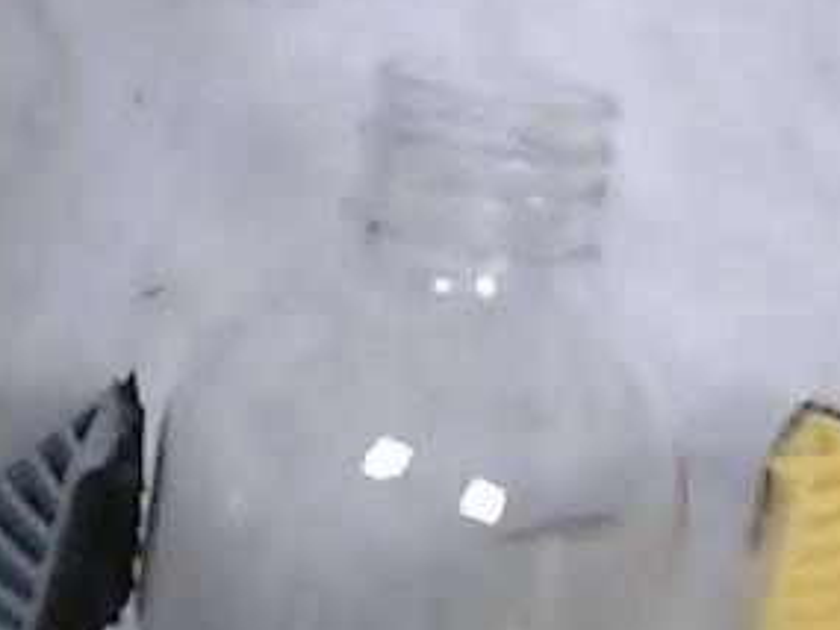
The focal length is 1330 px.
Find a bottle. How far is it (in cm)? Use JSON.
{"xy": [414, 516], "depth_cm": 12.0}
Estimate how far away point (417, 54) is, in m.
0.12
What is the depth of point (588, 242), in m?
0.12
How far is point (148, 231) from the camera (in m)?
0.13
